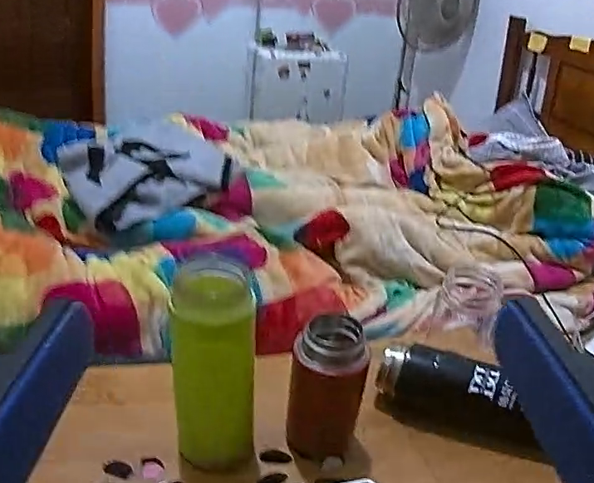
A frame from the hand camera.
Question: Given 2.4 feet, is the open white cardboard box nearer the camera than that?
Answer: Not visible.

Question: Point to the black flask, then give the depth in feet.
Answer: column 453, row 391, 1.4 feet

Question: Point to a brown flask, then give the depth in feet.
Answer: column 328, row 387, 1.2 feet

